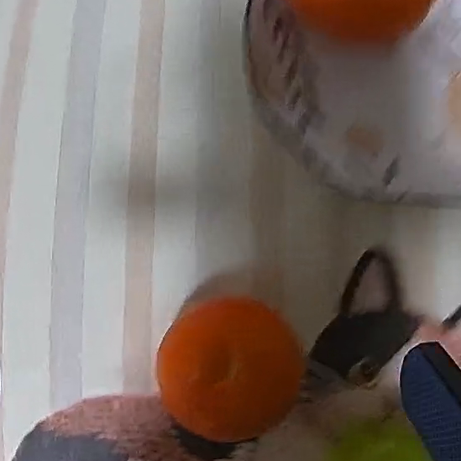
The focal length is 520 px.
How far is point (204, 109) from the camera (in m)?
0.27
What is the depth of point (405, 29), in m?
0.23
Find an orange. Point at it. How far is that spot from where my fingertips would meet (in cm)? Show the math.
Where the fingertips would meet: at (195, 333), depth ≈ 13.1 cm
Orange: at (227, 361), depth ≈ 20.0 cm
Forward = object depth - fingertip depth = 20.0 - 13.1 = 6.9 cm
Right of the fingertips ≈ 1.3 cm
Down from the fingertips ≈ 3.1 cm
Straight-line distance = √(forward² + right² + down²) = √(6.9² + 1.3² + 3.1²) = 7.7 cm
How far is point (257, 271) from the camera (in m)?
0.25
